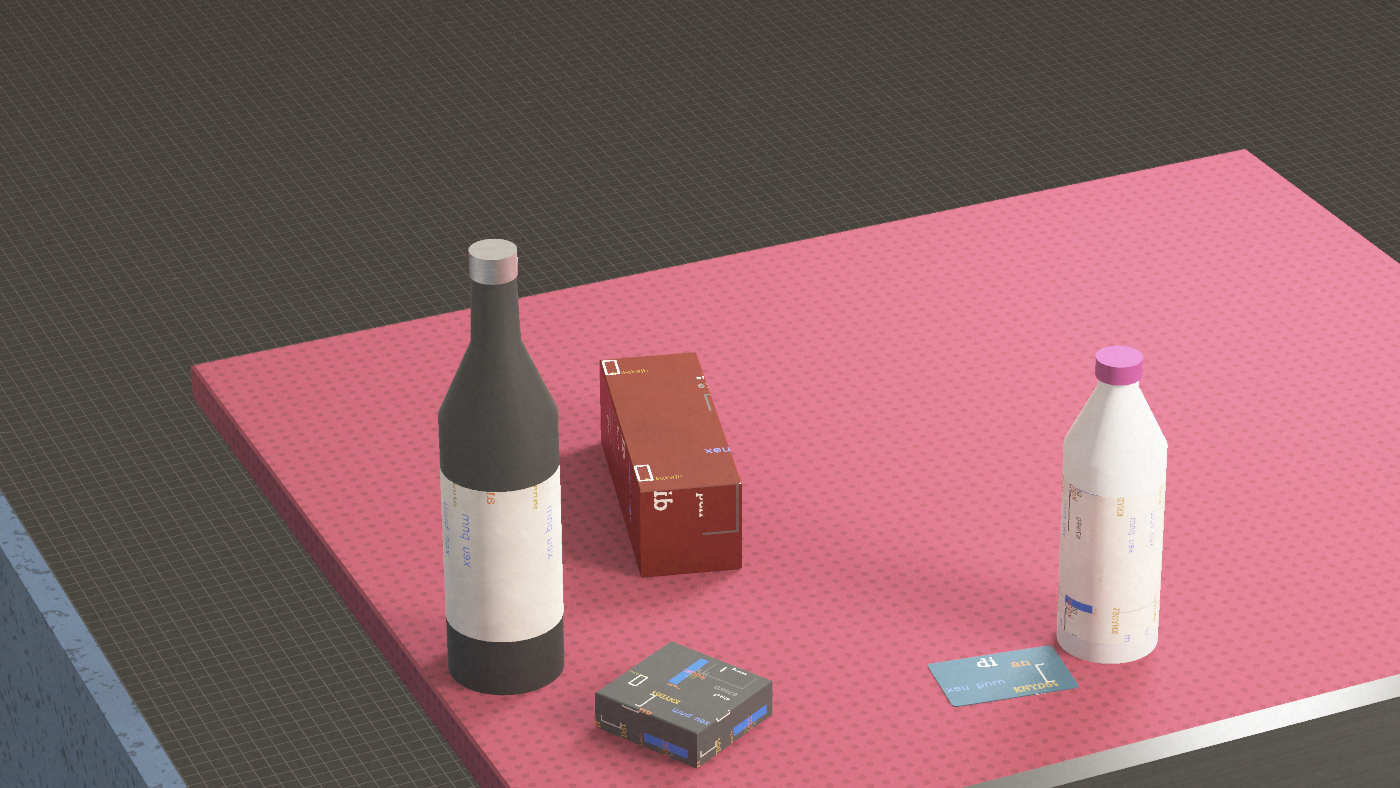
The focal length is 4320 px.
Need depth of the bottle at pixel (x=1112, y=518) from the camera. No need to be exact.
2.8 meters
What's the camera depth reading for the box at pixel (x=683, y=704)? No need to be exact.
2.7 meters
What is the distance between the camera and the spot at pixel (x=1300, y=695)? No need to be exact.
2.8 meters
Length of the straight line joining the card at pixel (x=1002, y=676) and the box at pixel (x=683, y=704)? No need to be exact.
0.2 meters
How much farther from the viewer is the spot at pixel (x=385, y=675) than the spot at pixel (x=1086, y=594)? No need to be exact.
1.7 meters
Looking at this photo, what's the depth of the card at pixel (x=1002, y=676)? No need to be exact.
2.8 meters
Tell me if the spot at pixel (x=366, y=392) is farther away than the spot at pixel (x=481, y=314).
yes
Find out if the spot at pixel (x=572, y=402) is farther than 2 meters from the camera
yes
